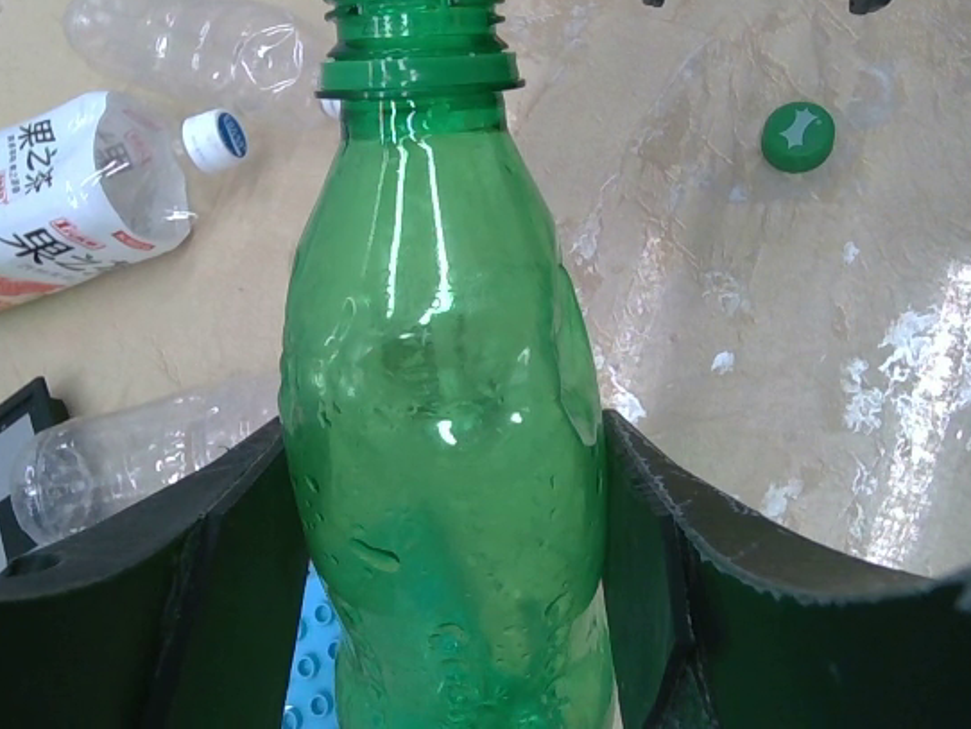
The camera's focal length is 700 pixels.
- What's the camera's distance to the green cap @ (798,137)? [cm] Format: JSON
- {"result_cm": 29.9}
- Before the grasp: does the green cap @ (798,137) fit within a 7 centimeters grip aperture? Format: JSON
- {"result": true}
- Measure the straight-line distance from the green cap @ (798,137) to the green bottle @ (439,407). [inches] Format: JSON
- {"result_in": 10.2}
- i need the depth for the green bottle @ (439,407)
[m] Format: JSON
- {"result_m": 0.099}
